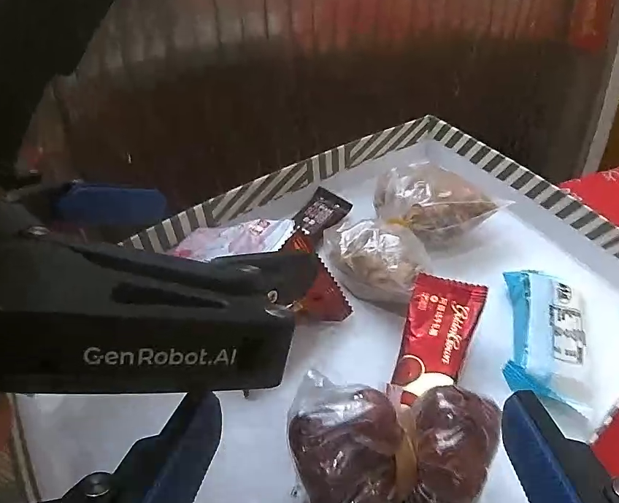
distance from camera to the spot at pixel (220, 346) (cm): 9.2
depth reading for the spot at pixel (397, 174) (cm): 26.1
the spot at pixel (578, 187) z distance from camera (cm): 30.5
more remote of the spot at pixel (427, 30) and the spot at pixel (63, 333): spot at pixel (427, 30)
the spot at pixel (152, 81) camera range (cm): 36.3
range to the spot at pixel (327, 288) (cm): 21.7
